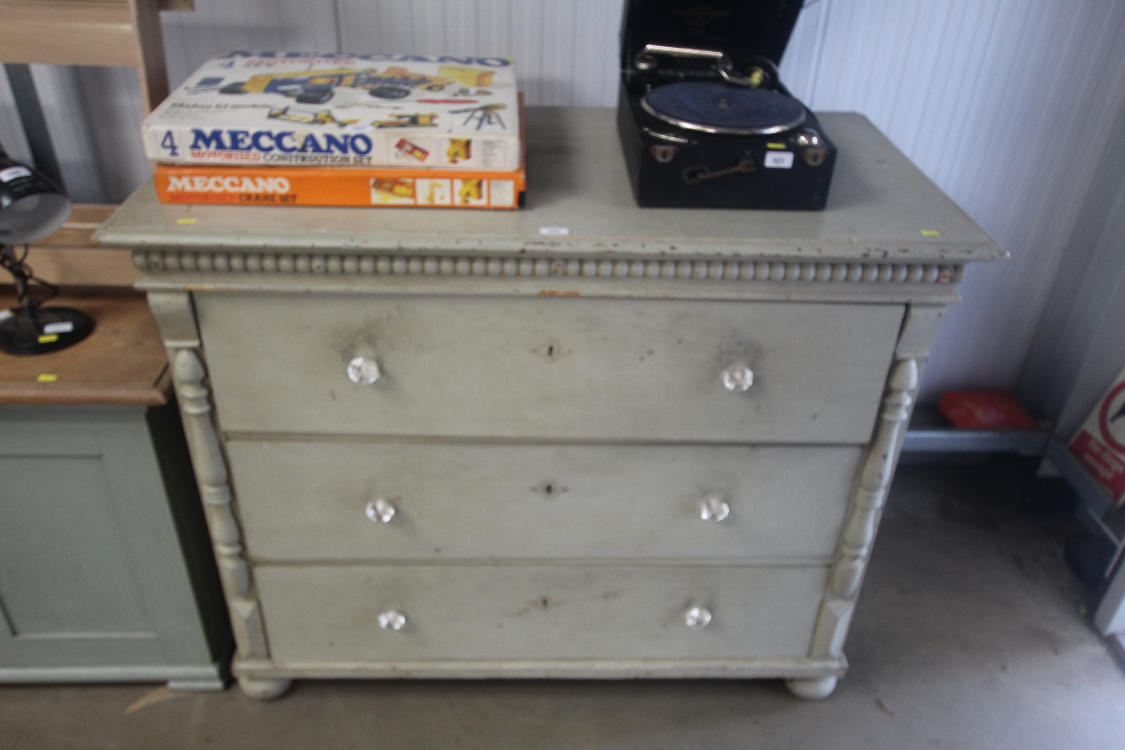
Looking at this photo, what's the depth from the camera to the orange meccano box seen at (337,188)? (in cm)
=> Somewhere near 144.1 centimeters.
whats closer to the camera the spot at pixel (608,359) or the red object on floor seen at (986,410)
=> Should be the spot at pixel (608,359).
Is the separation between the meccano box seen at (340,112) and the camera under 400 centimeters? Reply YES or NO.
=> YES.
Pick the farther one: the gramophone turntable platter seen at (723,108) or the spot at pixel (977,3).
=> That's the spot at pixel (977,3).
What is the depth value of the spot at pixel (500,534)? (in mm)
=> Its depth is about 1659 millimeters.
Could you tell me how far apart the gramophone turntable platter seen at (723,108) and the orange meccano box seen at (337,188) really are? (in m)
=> It comes to 0.512 meters.
